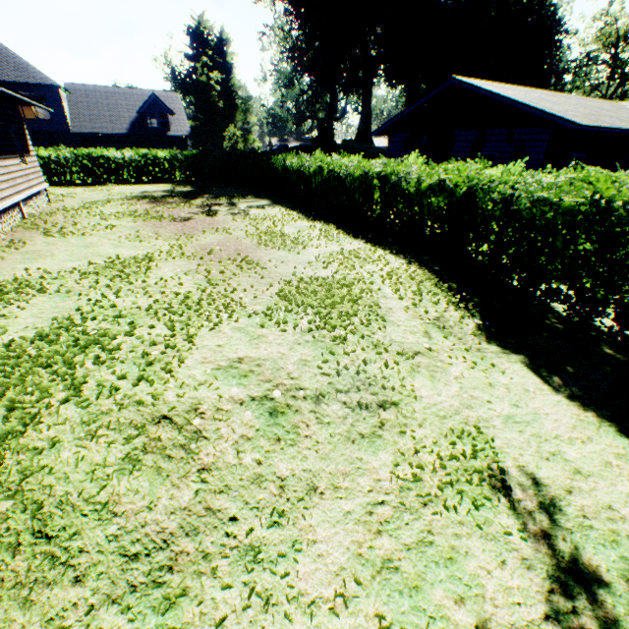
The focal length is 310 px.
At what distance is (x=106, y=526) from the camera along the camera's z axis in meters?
3.00

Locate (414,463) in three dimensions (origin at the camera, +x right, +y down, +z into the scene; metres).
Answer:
(1.27, 1.90, 4.02)

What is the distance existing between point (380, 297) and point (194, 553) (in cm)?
522

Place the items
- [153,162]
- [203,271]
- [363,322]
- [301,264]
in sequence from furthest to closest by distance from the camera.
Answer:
1. [153,162]
2. [301,264]
3. [203,271]
4. [363,322]

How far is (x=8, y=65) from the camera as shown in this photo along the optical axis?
26.5 metres

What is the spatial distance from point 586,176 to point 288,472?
746 cm

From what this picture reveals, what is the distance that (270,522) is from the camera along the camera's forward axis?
10.9ft

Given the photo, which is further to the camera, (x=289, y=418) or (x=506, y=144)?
(x=506, y=144)

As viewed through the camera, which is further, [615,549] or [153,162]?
[153,162]

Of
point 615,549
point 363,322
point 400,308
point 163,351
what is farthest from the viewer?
point 400,308

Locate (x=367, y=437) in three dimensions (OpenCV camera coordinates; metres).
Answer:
(0.69, 1.62, 4.12)

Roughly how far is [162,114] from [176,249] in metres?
37.9

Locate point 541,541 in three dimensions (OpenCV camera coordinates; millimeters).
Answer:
(2334, 2334, 3240)

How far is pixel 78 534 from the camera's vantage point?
9.61 ft

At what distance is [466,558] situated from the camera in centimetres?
309

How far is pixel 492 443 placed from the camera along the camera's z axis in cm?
431

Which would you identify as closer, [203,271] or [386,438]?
[386,438]

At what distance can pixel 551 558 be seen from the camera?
10.2ft

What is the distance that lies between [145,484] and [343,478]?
2.16m

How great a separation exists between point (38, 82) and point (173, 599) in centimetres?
3948

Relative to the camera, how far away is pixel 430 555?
3.10m

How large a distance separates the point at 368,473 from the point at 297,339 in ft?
7.24

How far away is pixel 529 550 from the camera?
316 cm
